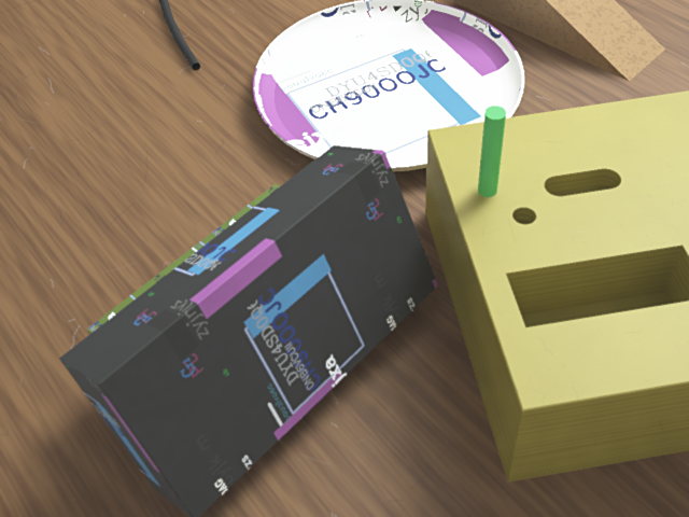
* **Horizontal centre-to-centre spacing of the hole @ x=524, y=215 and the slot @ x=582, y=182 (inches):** 1.4
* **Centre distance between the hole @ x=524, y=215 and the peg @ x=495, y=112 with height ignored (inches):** 0.9
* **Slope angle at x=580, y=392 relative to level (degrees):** 0
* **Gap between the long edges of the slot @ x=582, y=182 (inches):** 0.5
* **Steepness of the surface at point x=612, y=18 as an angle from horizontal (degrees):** 25
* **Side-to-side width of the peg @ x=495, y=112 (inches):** 0.4
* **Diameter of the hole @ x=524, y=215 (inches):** 0.4
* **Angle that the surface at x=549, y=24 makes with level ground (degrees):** 90
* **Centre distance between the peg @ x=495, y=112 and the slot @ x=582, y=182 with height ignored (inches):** 1.8
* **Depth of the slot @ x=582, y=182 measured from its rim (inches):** 0.4
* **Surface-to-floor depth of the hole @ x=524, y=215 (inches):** 0.4
